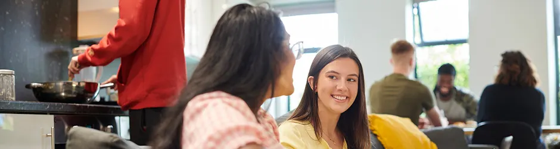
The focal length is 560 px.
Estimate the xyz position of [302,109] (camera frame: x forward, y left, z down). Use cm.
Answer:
(177, -7, 11)

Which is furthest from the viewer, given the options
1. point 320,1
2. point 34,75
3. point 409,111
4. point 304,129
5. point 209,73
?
point 320,1

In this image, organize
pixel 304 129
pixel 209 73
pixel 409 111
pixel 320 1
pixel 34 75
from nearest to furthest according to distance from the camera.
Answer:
pixel 209 73 < pixel 304 129 < pixel 34 75 < pixel 409 111 < pixel 320 1

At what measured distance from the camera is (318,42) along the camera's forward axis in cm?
727

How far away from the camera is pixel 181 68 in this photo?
1.96 metres

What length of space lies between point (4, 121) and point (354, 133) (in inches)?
46.1

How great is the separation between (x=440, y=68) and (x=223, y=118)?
4951 millimetres

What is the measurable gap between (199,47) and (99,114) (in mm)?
2800

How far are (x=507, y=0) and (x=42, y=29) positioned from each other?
15.0ft

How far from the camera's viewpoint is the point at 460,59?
6.34 m

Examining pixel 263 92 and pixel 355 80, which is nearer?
pixel 263 92

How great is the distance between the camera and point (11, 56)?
8.85 ft

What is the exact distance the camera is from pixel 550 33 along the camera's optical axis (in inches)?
223

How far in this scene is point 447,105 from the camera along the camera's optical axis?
5391mm

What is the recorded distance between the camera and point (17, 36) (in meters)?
2.73

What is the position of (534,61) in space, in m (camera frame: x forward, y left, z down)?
(5.55, -2.53, -0.13)

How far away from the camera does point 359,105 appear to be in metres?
1.78

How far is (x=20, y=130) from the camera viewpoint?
195 centimetres

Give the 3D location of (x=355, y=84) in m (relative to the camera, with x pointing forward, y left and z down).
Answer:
(1.73, -0.23, 0.03)

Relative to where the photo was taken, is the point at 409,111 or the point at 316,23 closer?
the point at 409,111

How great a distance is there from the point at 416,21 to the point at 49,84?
5.04m

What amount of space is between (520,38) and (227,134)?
556cm

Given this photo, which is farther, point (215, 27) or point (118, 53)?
point (118, 53)
